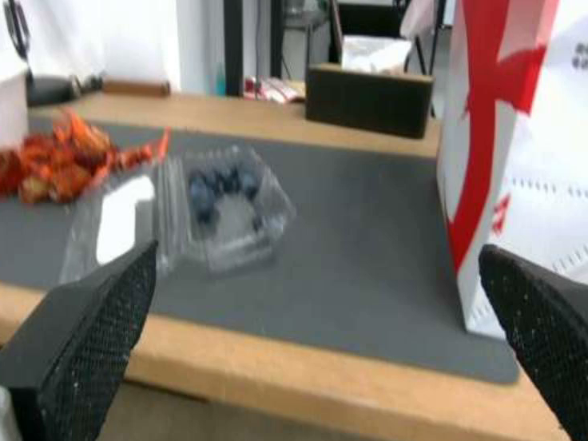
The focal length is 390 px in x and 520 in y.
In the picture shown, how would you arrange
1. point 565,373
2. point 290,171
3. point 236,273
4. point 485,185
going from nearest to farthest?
point 565,373 → point 485,185 → point 236,273 → point 290,171

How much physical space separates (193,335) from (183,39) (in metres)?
0.751

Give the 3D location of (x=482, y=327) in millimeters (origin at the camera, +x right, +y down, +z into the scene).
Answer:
(143, 61, 294)

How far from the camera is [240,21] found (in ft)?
3.215

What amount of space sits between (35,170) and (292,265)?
0.317m

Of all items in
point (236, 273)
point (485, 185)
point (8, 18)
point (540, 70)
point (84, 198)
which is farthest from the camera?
point (8, 18)

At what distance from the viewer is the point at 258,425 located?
3.841 feet

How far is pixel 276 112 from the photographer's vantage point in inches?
31.72

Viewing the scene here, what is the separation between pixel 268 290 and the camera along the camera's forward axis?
1.098ft

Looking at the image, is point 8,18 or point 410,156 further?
point 8,18

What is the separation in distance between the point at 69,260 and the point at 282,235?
0.203 m

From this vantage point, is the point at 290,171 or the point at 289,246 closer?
the point at 289,246

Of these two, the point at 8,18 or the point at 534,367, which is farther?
the point at 8,18

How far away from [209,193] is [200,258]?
11.6 cm

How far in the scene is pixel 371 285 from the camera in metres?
0.345

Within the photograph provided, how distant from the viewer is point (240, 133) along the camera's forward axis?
2.250ft

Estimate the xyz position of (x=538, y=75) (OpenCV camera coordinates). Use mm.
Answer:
(147, -66, 238)

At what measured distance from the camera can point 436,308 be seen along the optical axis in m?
0.323

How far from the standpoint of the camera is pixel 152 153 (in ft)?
1.755

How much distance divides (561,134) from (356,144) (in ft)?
1.411

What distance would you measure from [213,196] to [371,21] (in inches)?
98.37

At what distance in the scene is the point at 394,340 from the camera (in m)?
0.290

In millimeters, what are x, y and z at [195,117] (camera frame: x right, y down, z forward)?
(-190, -147, 746)
